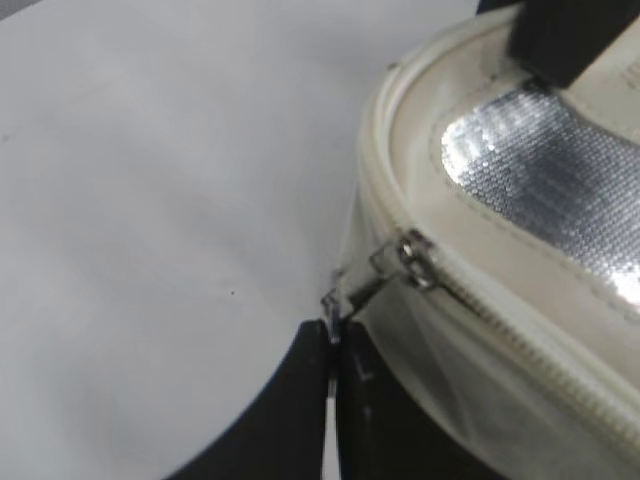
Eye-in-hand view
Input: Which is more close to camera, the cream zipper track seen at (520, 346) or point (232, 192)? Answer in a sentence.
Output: For the cream zipper track seen at (520, 346) versus point (232, 192), closer to the camera is the cream zipper track seen at (520, 346).
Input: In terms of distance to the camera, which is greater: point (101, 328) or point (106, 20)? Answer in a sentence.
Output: Of point (101, 328) and point (106, 20), the one sitting further away is point (106, 20).
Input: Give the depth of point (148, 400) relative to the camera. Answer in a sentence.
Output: The camera is separated from point (148, 400) by 0.204 meters.
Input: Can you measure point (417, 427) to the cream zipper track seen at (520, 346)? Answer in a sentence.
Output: From point (417, 427) to the cream zipper track seen at (520, 346) it is 0.022 meters.
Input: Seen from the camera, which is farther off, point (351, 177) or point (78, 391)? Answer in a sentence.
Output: Given point (351, 177) and point (78, 391), the farther one from the lens is point (351, 177).
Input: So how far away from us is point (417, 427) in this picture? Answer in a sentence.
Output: In camera coordinates, point (417, 427) has a depth of 0.075 meters.
